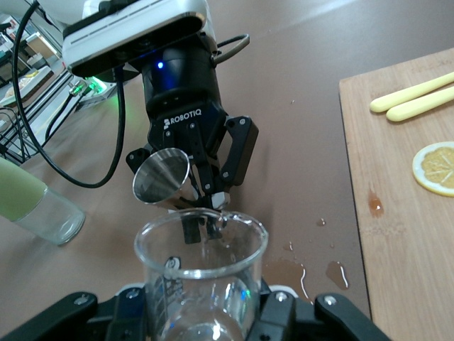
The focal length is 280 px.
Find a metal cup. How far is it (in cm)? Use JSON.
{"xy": [161, 184], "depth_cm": 24.8}
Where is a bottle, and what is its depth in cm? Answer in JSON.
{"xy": [35, 207], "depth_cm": 42.1}
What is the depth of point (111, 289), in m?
0.353
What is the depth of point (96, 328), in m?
0.102
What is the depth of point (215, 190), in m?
0.253
